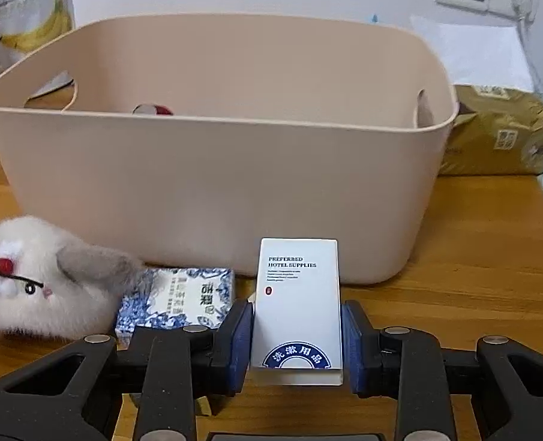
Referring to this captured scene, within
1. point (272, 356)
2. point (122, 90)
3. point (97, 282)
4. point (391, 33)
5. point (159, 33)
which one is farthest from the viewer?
point (122, 90)

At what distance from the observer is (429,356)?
0.084 meters

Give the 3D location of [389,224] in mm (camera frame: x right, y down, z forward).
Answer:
(62, 2, 232)

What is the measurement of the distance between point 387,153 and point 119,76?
0.300 metres

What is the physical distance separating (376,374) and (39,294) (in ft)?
0.574

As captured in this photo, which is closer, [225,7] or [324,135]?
[324,135]

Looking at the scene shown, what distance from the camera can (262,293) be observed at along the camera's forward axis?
0.146 metres

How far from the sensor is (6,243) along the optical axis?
209 millimetres

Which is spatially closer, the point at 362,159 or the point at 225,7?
the point at 362,159

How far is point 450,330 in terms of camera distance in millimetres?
250

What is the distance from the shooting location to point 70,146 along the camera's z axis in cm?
22.0

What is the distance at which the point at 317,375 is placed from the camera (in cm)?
13.0

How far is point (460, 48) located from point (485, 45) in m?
0.030

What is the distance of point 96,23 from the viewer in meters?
0.358

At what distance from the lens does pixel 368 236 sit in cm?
23.8

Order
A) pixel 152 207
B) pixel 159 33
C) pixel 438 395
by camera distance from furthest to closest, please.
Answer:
1. pixel 159 33
2. pixel 152 207
3. pixel 438 395

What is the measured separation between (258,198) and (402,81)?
19.1cm

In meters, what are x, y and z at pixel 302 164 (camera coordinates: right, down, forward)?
(0.014, -0.026, 0.208)

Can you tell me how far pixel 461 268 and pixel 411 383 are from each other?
9.45 inches

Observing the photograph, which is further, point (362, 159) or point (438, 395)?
point (362, 159)

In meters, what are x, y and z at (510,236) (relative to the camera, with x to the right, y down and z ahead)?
(0.185, 0.014, 0.314)

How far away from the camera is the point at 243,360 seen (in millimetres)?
111

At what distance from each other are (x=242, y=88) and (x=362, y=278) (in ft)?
0.718
